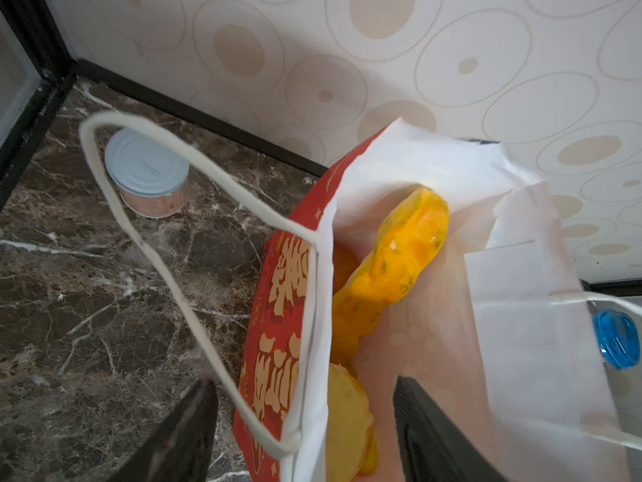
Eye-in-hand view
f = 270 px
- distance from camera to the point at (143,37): 30.0 centimeters
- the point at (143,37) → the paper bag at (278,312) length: 33.6 centimeters
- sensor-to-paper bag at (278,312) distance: 19.9 centimeters
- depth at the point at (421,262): 21.7 centimeters
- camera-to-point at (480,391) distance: 19.1 centimeters
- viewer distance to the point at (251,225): 36.1 centimeters
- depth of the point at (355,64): 30.6 centimeters
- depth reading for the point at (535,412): 16.6 centimeters
